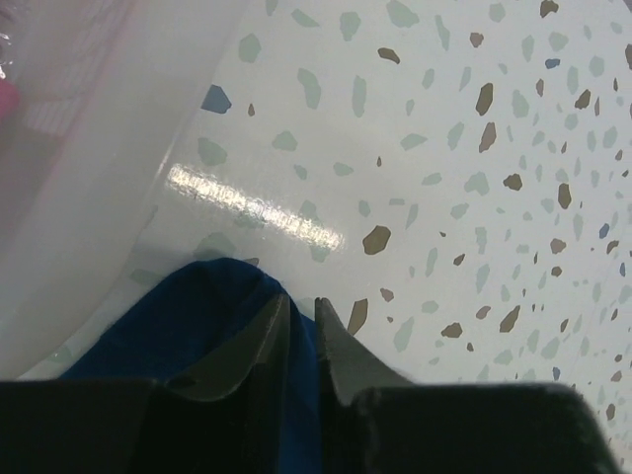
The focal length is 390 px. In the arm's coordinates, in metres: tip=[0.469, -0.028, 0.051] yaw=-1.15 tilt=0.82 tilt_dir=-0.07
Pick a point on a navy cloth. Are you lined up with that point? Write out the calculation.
Navy cloth: at (209, 300)
Spot straight below the gripper: (268, 281)
Gap right in the image ≈ -0.028 m
Gap up in the image ≈ -0.005 m
Image right, in the arm's axes = (cos(yaw), sin(yaw)) = (cos(-1.15), sin(-1.15)) = (0.408, -0.913)
Image up, in the arm's axes = (-sin(yaw), cos(yaw)) = (0.913, 0.408)
Move = gap right * image right + gap up * image up = -0.028 * (0.408, -0.913) + (-0.005) * (0.913, 0.408) = (-0.016, 0.024) m
Goal = tip + move = (0.469, -0.028) + (-0.016, 0.024) = (0.453, -0.004) m
Distance to move = sqrt((-0.016)^2 + 0.024^2) = 0.029 m
Lined up (within 0.02 m)? 0.029 >= 0.02, so no
